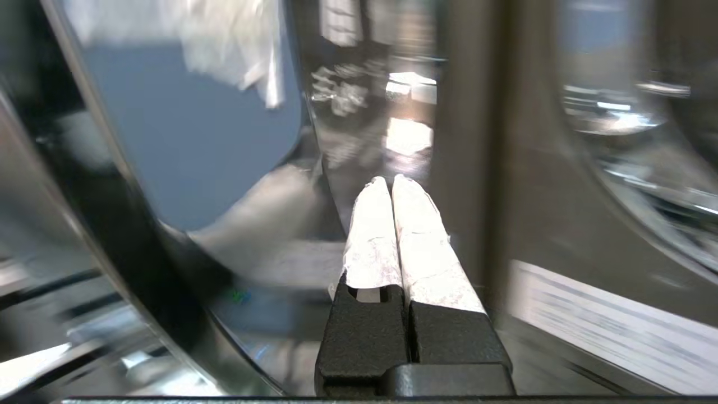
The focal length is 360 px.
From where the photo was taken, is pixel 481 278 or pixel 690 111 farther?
pixel 481 278

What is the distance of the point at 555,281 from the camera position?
1.488 feet

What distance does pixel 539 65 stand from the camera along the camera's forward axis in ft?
1.279

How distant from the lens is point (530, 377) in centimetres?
53.6

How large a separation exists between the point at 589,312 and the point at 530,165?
189 millimetres

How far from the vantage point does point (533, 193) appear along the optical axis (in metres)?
0.442

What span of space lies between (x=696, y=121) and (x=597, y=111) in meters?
0.075

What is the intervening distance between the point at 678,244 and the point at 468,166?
0.253 metres

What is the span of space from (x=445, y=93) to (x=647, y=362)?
15.67 inches

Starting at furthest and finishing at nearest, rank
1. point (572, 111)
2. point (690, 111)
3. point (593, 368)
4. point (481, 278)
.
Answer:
point (481, 278) > point (593, 368) > point (572, 111) > point (690, 111)

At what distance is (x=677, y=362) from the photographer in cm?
37.9

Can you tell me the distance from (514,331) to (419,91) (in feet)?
1.240

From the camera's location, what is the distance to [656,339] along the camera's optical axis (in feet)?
1.269

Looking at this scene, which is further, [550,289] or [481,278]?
[481,278]

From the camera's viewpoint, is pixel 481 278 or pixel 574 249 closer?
pixel 574 249

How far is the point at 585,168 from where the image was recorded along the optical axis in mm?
384

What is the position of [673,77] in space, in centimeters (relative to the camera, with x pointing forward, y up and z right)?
(30.6, 10.5, 26.4)

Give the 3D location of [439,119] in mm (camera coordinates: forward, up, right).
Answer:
(519, 116, 111)

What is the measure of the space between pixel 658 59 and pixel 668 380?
0.336m

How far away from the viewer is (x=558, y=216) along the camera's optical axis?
1.392 feet

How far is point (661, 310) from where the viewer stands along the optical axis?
1.227ft

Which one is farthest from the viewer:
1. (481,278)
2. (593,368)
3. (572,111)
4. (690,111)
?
(481,278)

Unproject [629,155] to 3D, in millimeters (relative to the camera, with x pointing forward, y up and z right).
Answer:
(349, 44, 259)
